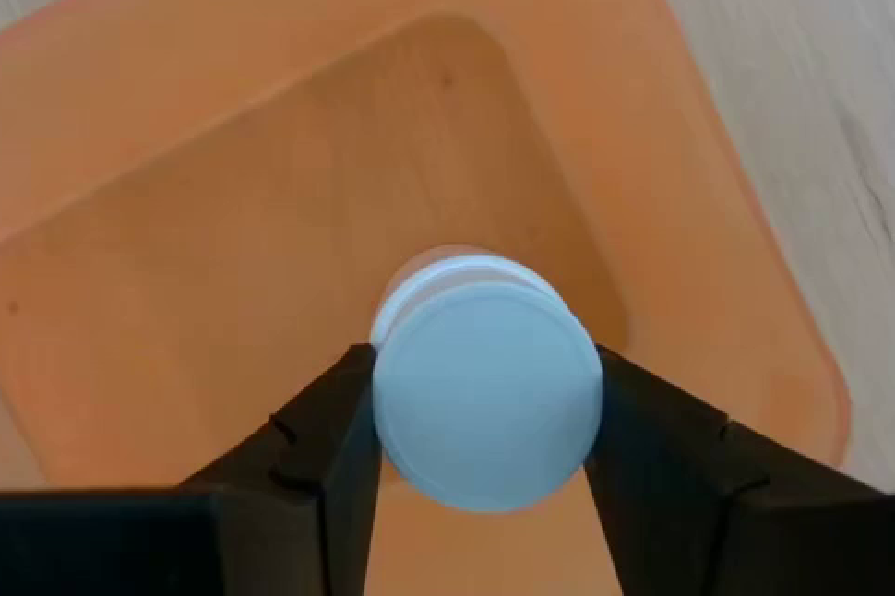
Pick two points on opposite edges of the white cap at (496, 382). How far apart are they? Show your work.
Physical size ≈ 3.4 cm
Edges: (375, 382), (600, 382)
Size in pixels = 600 − 375 = 225 px
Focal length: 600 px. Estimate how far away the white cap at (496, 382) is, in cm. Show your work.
Distance from the camera = focal length × physical size / size in pixels = 600 × 3.4 / 225 = 9.1 cm
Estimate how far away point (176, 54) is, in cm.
15.5
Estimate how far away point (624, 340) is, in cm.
16.3
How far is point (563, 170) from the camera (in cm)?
16.0
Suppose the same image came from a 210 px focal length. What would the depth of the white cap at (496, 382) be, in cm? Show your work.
Distance from the camera = focal length × physical size / size in pixels = 210 × 3.4 / 225 = 3.2 cm
